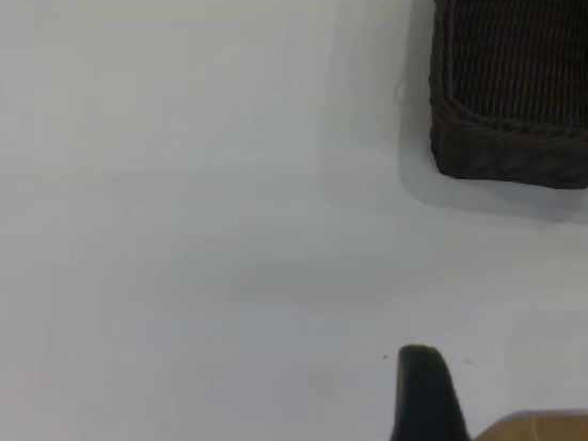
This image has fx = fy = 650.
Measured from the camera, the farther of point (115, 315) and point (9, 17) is point (9, 17).
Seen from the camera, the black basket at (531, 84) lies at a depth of 57.2 centimetres.
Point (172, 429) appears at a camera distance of 44.9 centimetres.
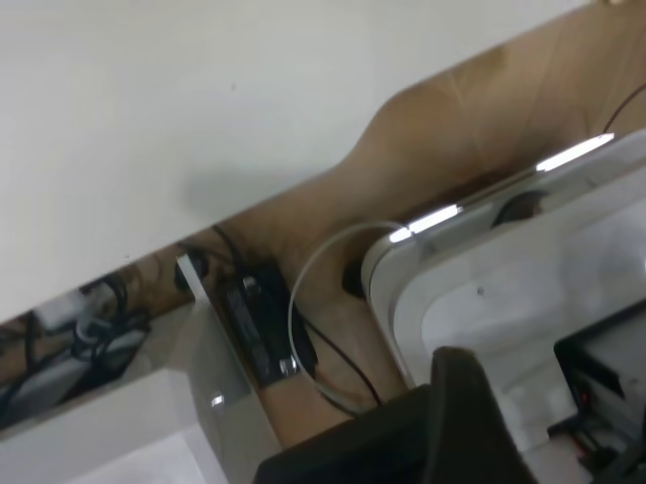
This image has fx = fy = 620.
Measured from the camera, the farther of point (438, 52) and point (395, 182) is point (395, 182).
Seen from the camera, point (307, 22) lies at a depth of 37.4 centimetres.
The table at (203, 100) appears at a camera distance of 37.5 centimetres.
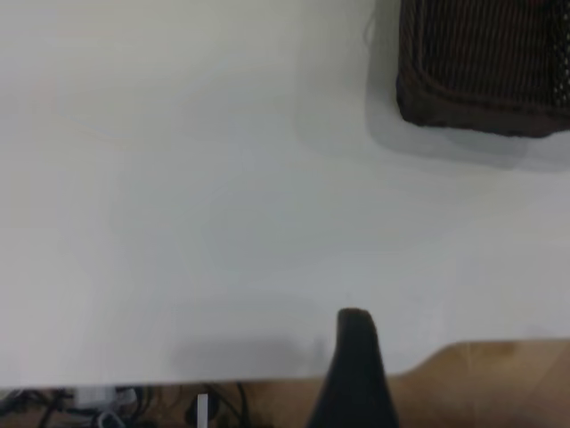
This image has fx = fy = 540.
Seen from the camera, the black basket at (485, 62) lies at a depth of 50.5 centimetres.
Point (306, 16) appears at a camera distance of 52.0 centimetres.
